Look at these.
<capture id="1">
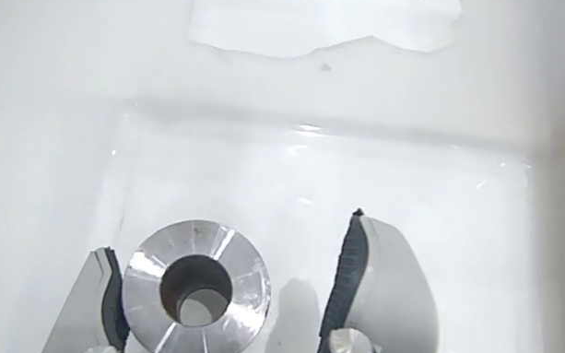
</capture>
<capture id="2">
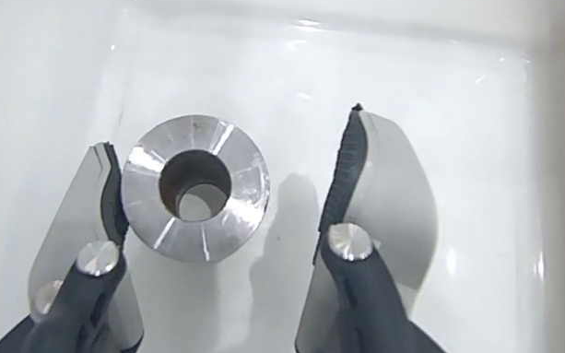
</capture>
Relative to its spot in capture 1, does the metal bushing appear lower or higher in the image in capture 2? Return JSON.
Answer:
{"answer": "higher"}
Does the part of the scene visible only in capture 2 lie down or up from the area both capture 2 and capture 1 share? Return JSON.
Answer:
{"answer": "down"}
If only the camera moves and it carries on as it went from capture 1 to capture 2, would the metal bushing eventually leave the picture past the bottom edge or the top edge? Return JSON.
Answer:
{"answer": "the top edge"}
